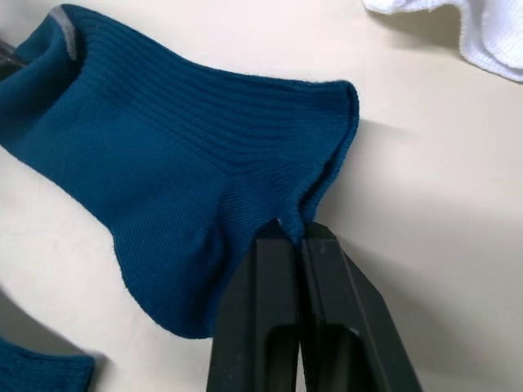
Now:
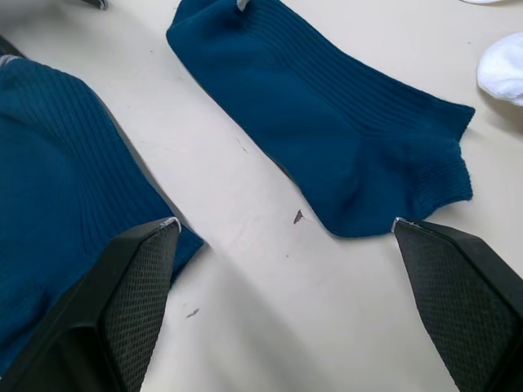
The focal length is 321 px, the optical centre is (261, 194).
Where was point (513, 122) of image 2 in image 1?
[420, 35]
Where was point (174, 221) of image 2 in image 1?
on the gripper
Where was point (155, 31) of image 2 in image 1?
out of view
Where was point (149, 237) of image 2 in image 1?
on the gripper
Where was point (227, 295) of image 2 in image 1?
out of view
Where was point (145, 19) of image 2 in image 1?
out of view
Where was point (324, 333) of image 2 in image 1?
out of view
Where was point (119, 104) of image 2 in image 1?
out of view
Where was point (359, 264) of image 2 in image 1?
hidden
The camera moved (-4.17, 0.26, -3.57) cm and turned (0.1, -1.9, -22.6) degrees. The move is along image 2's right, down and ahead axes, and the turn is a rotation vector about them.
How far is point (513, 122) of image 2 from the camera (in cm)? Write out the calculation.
Same point in image 1: (420, 35)
Lens distortion: too large to triangulate
Depth by eye ≈ 17.2 cm
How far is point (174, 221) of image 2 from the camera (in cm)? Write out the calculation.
Same point in image 1: it moves with the camera, so can't triangulate
Depth by eye ≈ 10.1 cm
